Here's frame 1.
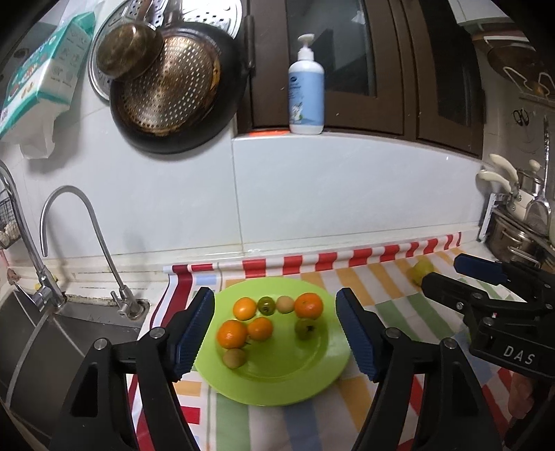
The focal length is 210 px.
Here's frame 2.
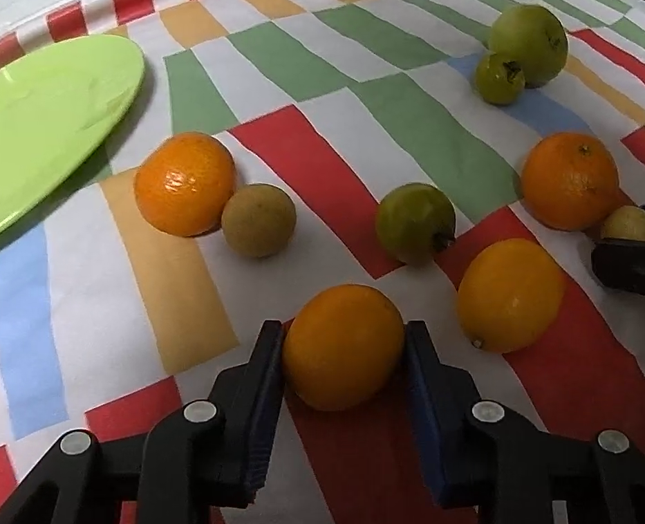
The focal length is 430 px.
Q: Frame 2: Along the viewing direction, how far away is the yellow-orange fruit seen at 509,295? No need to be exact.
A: Roughly 113 millimetres
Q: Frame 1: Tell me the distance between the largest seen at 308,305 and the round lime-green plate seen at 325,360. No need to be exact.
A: Roughly 83 millimetres
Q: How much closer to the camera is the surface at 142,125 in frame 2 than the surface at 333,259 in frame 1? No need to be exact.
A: 182 millimetres
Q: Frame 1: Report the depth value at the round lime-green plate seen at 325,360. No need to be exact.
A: Roughly 224 millimetres
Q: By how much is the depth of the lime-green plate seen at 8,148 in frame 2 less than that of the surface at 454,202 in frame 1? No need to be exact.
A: 197 millimetres
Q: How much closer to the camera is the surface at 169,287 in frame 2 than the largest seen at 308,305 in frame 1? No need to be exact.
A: 131 millimetres
